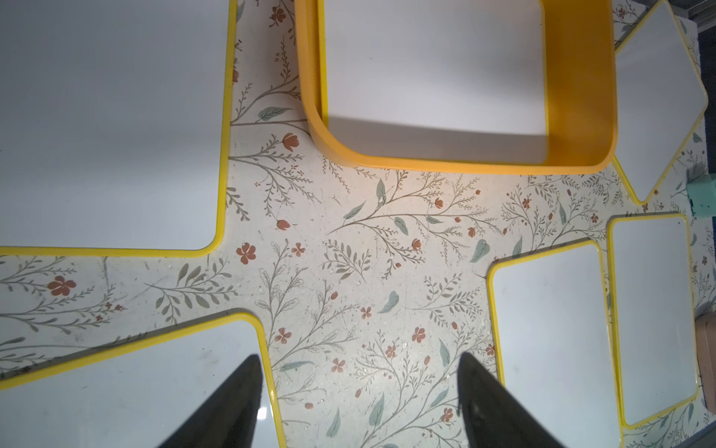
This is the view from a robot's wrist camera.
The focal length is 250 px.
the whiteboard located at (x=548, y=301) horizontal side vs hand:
right
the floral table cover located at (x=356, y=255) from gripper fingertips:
16.4 cm
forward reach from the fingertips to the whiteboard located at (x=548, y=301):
19.6 cm
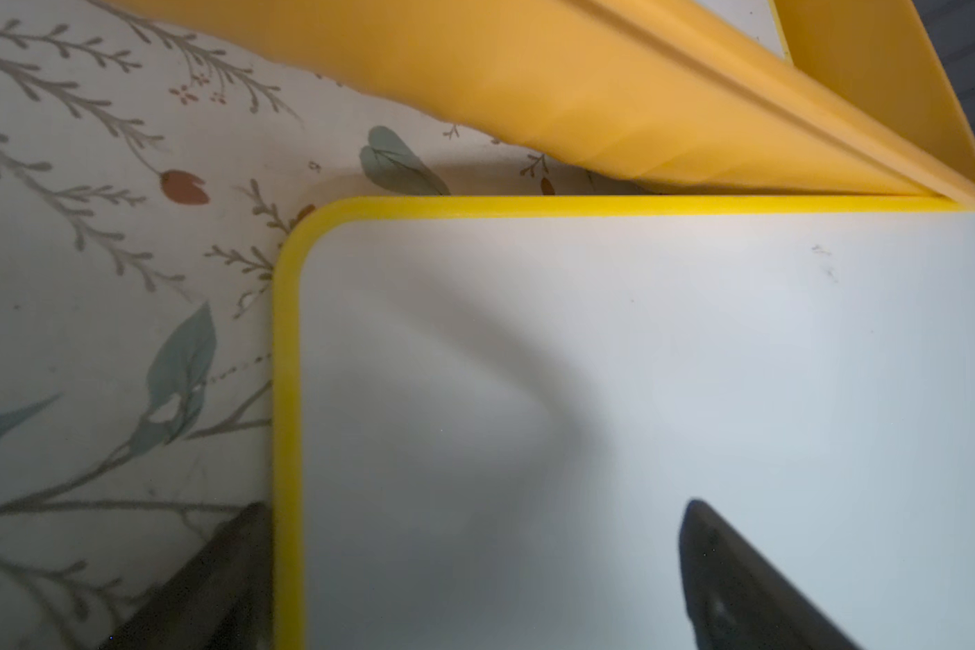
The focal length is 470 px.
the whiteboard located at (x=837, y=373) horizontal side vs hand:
right
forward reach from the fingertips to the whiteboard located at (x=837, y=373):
4.9 cm
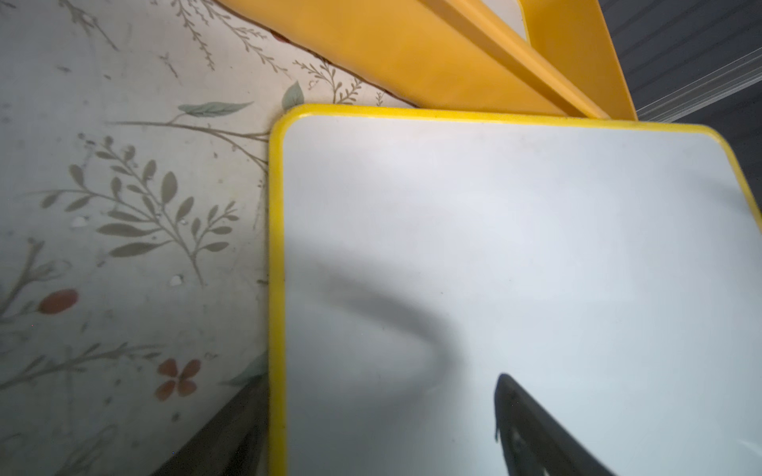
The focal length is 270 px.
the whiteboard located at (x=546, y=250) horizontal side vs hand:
right
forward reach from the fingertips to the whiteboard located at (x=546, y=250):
4.4 cm
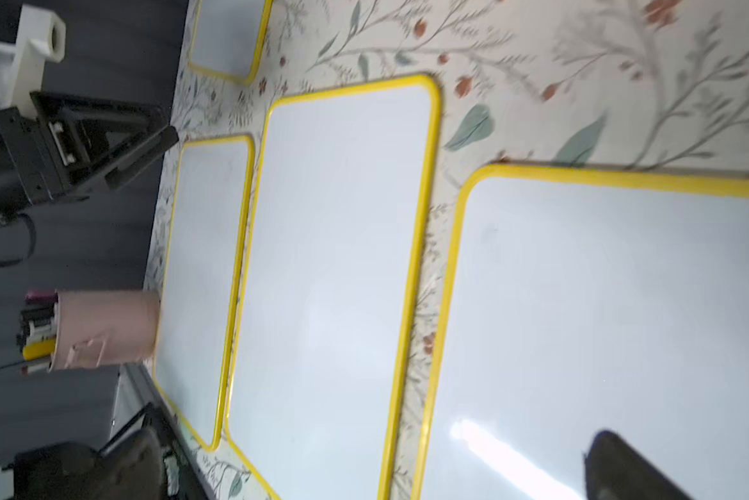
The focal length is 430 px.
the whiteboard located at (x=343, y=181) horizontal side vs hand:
left
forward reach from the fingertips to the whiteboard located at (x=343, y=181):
23.0 cm
